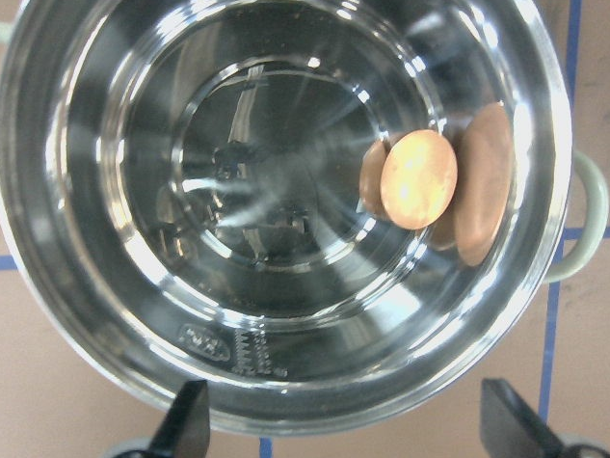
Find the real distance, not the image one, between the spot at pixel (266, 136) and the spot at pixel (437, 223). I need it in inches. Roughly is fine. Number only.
5
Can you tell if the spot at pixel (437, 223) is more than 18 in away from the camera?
no
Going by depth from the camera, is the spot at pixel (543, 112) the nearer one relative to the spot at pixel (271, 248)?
yes
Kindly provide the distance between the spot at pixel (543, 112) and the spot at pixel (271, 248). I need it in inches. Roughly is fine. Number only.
7
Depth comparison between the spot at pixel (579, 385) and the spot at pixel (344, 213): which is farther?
spot at pixel (579, 385)
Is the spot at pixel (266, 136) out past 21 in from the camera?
no
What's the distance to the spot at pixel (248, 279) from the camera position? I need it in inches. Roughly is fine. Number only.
11
